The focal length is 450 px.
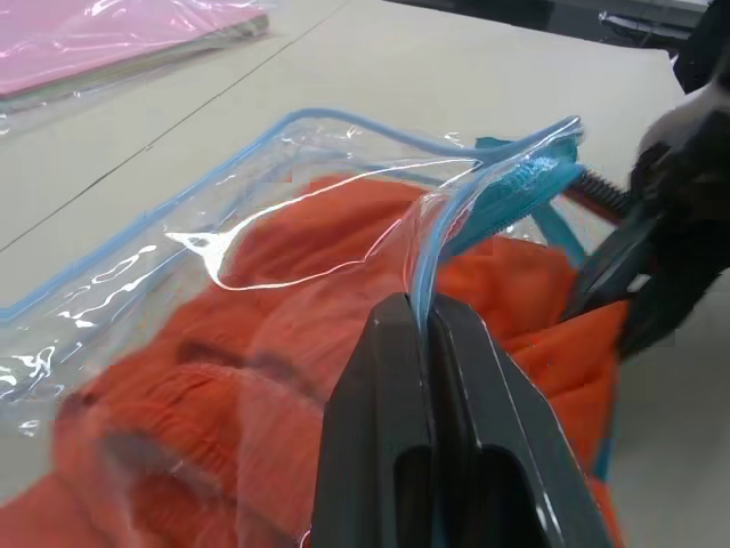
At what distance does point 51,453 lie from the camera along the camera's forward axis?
13.6 cm

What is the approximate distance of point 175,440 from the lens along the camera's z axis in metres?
0.113

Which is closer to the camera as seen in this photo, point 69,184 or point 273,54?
point 69,184

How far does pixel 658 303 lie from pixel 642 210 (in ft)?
0.110

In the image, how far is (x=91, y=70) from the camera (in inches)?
13.20

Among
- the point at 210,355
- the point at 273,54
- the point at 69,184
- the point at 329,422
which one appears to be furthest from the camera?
the point at 273,54

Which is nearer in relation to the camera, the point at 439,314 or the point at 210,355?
the point at 439,314

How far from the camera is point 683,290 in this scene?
0.144m

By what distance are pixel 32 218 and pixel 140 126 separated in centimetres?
10.8

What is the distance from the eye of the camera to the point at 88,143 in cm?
28.7

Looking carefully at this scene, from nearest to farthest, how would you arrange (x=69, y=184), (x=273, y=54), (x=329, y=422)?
(x=329, y=422)
(x=69, y=184)
(x=273, y=54)

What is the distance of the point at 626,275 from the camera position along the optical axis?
5.87 inches

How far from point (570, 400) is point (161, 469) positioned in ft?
0.357

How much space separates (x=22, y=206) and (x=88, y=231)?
0.156 feet

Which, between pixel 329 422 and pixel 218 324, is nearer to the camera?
pixel 329 422

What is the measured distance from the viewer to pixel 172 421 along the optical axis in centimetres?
11.5

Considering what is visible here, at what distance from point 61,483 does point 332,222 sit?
0.121m

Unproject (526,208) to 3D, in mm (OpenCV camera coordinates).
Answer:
(41, -17, 114)

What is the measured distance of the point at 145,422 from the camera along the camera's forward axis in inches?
4.59

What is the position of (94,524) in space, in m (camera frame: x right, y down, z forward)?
(-0.073, 0.067, 0.120)

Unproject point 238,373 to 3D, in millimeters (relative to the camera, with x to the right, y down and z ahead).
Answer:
(-35, 27, 124)

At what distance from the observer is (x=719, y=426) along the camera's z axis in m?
0.175

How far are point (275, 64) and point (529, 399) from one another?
41.4 cm
